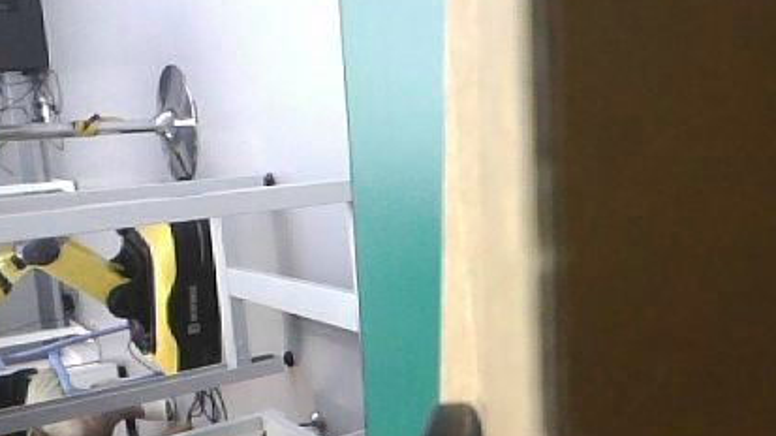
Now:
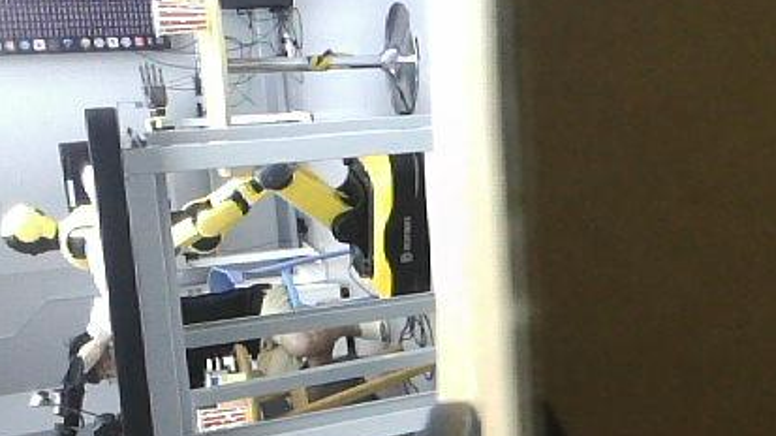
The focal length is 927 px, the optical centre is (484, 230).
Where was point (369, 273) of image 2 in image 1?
[151, 348]
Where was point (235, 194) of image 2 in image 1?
out of view
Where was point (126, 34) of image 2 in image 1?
out of view
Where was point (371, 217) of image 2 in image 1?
[151, 288]
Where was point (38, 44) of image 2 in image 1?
out of view
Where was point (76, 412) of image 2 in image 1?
out of view
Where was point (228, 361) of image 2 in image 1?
out of view
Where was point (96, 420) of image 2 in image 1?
out of view
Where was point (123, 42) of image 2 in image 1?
out of view
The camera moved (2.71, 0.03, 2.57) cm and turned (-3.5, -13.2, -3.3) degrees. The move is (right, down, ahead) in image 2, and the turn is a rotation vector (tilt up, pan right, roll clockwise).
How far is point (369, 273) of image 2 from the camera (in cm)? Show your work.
Same point in image 1: (151, 348)
Lens distortion: small
With the camera's turn undone = (151, 348) rotated by (3.5, 13.2, 3.3) degrees = (374, 274)
Disparity in x = 374 - 369 = 5 px, too small to triangulate
Depth ≈ 362.4 cm
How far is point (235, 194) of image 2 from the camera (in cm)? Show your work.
Same point in image 1: out of view, so can't triangulate
Depth ≈ 352.0 cm
